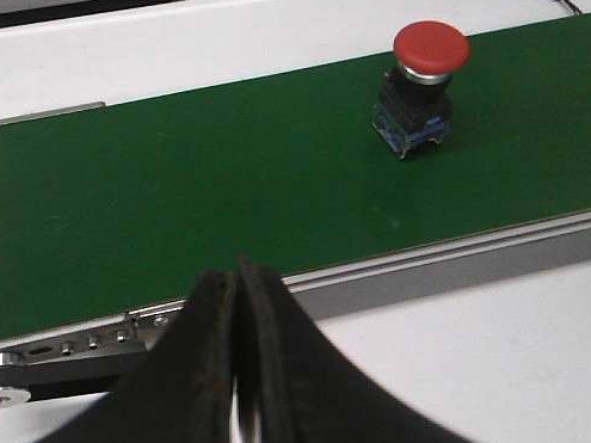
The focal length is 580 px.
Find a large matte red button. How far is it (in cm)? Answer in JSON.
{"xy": [430, 47], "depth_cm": 30.0}
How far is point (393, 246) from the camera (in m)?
0.320
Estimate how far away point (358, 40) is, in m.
0.517
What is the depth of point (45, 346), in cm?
30.3
